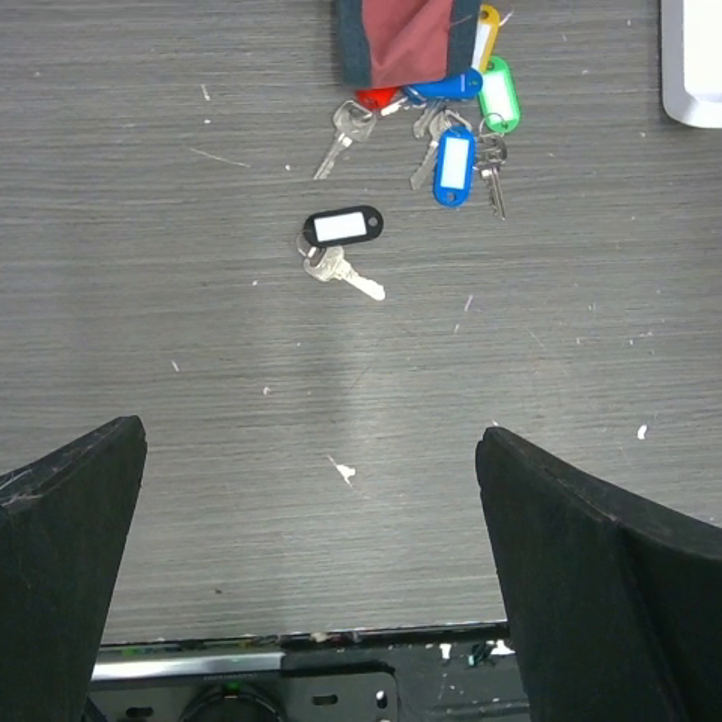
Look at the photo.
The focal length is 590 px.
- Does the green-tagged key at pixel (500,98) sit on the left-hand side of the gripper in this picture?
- No.
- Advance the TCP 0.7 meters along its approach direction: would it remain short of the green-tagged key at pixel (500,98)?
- No.
